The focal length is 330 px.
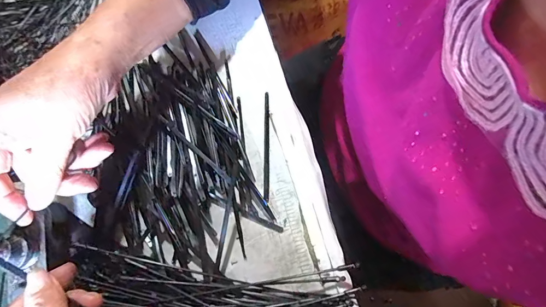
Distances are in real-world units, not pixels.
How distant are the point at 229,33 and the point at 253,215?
18.1cm

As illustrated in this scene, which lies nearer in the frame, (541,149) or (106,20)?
(541,149)

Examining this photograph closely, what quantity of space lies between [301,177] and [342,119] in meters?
0.097

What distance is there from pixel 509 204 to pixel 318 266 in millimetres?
132

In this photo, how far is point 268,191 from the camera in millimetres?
280

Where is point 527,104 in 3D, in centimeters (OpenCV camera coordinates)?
(11.7, -2.3, 15.4)

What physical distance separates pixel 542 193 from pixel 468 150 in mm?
49

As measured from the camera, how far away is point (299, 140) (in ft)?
0.949

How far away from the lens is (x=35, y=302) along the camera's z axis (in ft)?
0.625

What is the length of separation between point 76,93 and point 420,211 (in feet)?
0.798

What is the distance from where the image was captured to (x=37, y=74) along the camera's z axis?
204 mm

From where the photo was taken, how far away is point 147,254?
10.51 inches

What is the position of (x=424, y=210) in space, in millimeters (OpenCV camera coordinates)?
(104, 40, 231)

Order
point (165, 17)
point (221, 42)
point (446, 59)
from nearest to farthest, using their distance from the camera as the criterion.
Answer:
point (446, 59)
point (165, 17)
point (221, 42)

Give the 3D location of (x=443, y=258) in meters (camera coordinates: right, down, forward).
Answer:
(0.108, 0.066, 0.212)

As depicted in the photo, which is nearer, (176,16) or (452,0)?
(452,0)

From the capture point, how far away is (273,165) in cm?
28.6

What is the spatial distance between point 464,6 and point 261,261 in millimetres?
220

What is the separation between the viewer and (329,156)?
40.0 cm

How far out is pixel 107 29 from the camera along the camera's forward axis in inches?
8.73

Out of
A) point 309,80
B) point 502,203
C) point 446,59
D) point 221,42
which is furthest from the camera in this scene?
point 309,80

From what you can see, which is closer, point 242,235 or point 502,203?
point 502,203

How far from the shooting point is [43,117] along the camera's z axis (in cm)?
20.6
